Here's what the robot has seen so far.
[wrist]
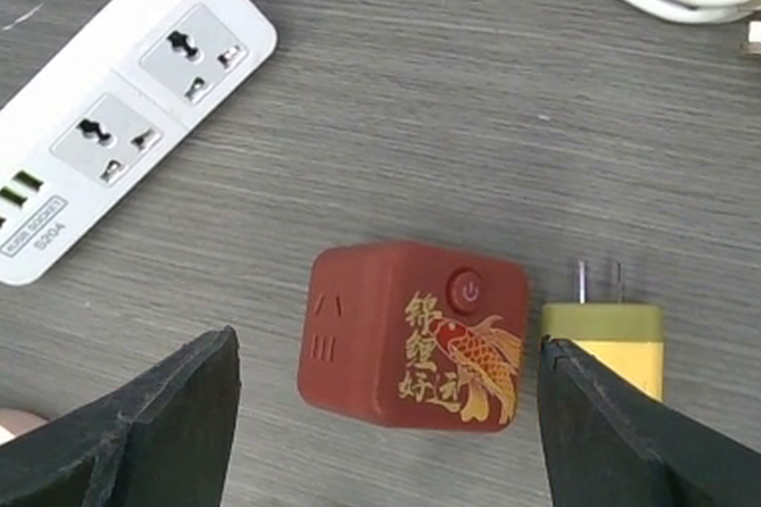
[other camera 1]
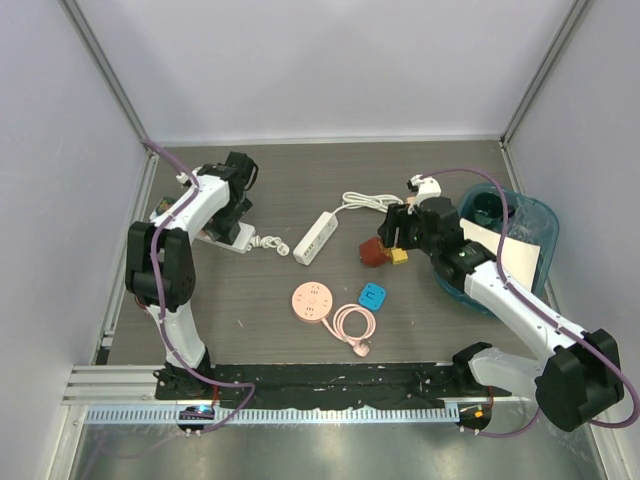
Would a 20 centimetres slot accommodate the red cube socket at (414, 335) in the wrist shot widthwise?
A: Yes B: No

A

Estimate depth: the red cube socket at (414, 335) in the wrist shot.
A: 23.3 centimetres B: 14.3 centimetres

A

